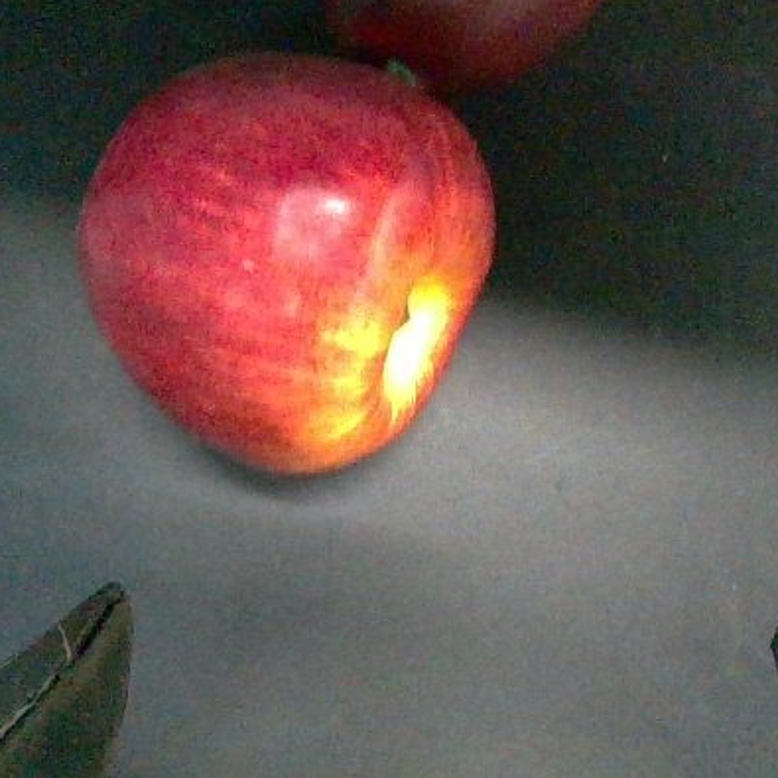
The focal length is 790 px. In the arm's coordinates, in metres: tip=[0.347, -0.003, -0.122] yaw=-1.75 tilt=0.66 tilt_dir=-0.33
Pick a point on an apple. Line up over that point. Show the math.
Apple: pixel (284, 227)
Spot straight below the gripper: (371, 581)
Gap right in the image: about -0.023 m
Gap up in the image: about 0.059 m
Image right, in the arm's axes = (cos(yaw), sin(yaw)) = (cos(-1.75), sin(-1.75)) = (-0.178, -0.984)
Image up, in the arm's axes = (-sin(yaw), cos(yaw)) = (0.984, -0.178)
Move = gap right * image right + gap up * image up = -0.023 * (-0.178, -0.984) + 0.059 * (0.984, -0.178) = (0.062, 0.012) m
Goal = tip + move = (0.347, -0.003) + (0.062, 0.012) = (0.409, 0.009) m
Distance to move = sqrt(0.062^2 + 0.012^2) = 0.063 m
Already lined up (within 0.02 m)? 0.063 >= 0.02, so no
